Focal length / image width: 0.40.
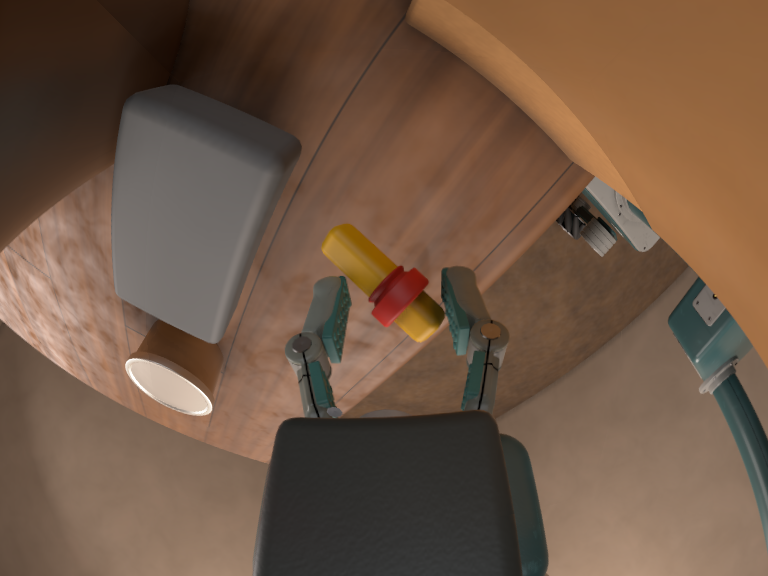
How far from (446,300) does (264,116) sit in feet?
0.478

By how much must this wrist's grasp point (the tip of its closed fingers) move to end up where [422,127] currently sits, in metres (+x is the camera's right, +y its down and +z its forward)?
(0.018, -0.097, 0.038)

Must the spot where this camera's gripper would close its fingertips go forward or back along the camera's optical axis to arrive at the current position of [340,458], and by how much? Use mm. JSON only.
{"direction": "back", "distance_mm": 86}

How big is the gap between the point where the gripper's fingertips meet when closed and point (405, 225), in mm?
94

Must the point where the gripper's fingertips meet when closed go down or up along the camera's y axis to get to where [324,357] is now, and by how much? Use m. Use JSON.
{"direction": "down", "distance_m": 0.018}

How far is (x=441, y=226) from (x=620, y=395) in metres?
1.848

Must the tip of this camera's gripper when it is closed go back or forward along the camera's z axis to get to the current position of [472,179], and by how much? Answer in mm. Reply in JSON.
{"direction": "forward", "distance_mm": 58}

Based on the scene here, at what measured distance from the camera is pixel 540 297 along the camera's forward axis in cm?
127.4

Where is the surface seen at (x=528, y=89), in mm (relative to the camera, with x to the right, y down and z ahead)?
(61, -83, 99)

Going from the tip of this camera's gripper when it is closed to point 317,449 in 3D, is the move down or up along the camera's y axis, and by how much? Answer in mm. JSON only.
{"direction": "down", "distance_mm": 16}

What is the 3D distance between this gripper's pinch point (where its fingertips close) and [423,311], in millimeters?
12

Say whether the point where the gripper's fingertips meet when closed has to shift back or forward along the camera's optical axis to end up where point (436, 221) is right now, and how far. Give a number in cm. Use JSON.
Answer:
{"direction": "forward", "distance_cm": 7.8}

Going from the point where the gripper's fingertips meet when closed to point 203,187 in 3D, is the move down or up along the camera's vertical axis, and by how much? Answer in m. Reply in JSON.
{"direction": "up", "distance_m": 0.048}

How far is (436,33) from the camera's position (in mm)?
106

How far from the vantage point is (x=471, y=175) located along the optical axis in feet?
0.580

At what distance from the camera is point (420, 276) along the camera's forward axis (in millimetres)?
119

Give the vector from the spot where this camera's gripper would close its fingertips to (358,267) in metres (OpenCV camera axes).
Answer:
(-0.015, -0.013, 0.000)

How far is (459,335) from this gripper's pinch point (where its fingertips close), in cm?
3.2

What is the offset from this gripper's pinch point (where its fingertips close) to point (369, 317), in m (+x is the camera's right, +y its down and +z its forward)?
(-0.017, 0.020, 0.136)

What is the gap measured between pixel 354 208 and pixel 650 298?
1932 mm
